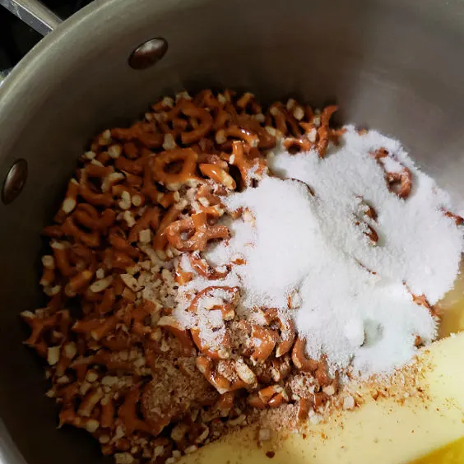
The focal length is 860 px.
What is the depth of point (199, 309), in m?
0.28
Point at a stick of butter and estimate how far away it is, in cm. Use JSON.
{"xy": [341, 446], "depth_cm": 27.9}
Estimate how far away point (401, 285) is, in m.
0.31
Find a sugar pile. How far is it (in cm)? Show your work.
Location: (343, 252)
Edge pixels: (257, 186), (434, 322)
Span in pixels = sqrt((434 - 257)^2 + (322 - 186)^2) = 223 px
Actual span ≈ 7.8 cm
Distance from the camera = focal length * actual span / span in pixels = 860 * 7.8 / 223 = 30.1 cm
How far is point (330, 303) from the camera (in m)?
0.29
